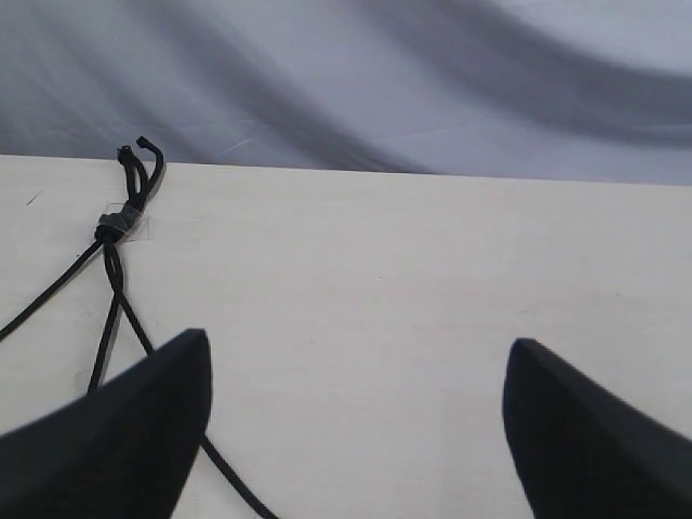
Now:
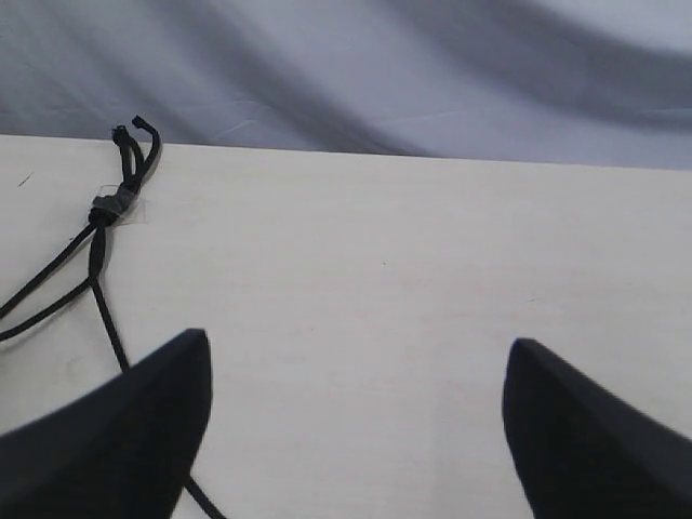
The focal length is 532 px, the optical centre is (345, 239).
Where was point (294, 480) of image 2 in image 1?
[297, 489]
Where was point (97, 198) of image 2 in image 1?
[103, 216]
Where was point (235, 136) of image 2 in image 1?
[235, 155]
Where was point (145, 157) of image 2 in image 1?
[149, 176]
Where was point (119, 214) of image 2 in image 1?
[124, 231]
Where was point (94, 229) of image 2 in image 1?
[101, 246]
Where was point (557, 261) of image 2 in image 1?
[551, 273]
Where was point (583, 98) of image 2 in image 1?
[575, 116]
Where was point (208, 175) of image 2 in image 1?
[211, 193]
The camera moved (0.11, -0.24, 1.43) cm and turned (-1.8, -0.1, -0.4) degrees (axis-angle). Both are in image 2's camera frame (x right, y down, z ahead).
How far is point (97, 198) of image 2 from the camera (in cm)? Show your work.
In image 1: (103, 216)
Lens distortion: small
Corrected for the turn = (103, 216) rotated by (1.8, 0.1, 0.4) degrees = (104, 198)
Parallax in x = 104 - 97 = 7 px, too small to triangulate
Depth: about 51.7 cm
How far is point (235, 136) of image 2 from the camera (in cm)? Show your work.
In image 1: (235, 155)
Lens distortion: small
Corrected for the turn = (235, 155) rotated by (1.8, 0.1, 0.4) degrees = (236, 137)
Parallax in x = 236 - 235 = 1 px, too small to triangulate
Depth: about 99.6 cm
